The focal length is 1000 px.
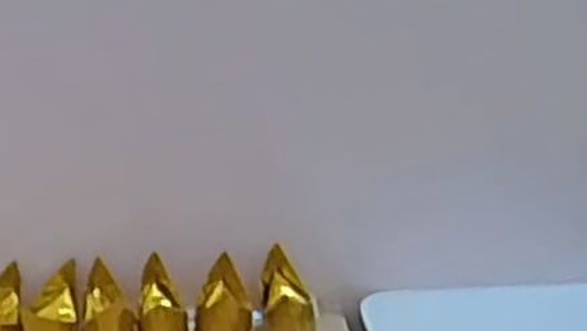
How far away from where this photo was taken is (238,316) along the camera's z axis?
583mm

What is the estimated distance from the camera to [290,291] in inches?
23.63

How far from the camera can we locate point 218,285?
60.0 centimetres

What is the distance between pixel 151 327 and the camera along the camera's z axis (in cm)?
57.6

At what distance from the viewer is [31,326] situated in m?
0.563

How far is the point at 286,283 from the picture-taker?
0.603 meters

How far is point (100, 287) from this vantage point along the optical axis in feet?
1.942

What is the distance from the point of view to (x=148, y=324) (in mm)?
576

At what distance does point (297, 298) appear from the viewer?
59.6 cm
